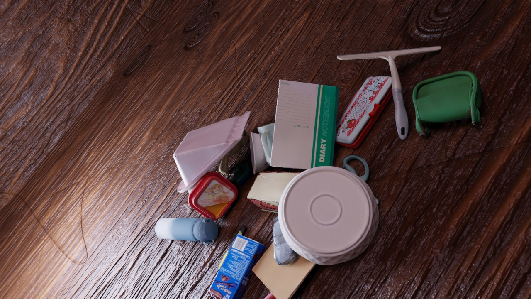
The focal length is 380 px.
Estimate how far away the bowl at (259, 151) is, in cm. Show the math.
Edges: (252, 131), (258, 173)
Actual size ≈ 11.4 cm
Size in the image = √((258 − 252)² + (173 − 131)²) = 42 px
Distance = focal length × actual size ÷ size in the image = 380 × 11.4 ÷ 42 = 103.1 cm
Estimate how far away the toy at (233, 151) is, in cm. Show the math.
Edges: (245, 131), (221, 173)
Actual size ≈ 14.8 cm
Size in the image = √((245 − 221)² + (173 − 131)²) = 48 px
Distance = focal length × actual size ÷ size in the image = 380 × 14.8 ÷ 48 = 117.2 cm
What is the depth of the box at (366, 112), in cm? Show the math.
Edges: (387, 76), (342, 145)
Actual size ≈ 20.1 cm
Size in the image = √((387 − 342)² + (145 − 76)²) = 82 px
Distance = focal length × actual size ÷ size in the image = 380 × 20.1 ÷ 82 = 93.1 cm
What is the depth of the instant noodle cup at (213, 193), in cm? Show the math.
Edges: (225, 178), (200, 213)
Actual size ≈ 12.2 cm
Size in the image = √((225 − 200)² + (213 − 178)²) = 43 px
Distance = focal length × actual size ÷ size in the image = 380 × 12.2 ÷ 43 = 107.8 cm
